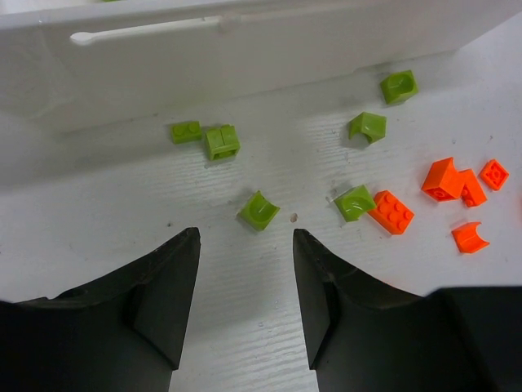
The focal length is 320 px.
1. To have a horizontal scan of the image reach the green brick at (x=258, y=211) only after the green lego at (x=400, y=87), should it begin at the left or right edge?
right
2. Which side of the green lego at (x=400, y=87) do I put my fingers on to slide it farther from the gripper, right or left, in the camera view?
left
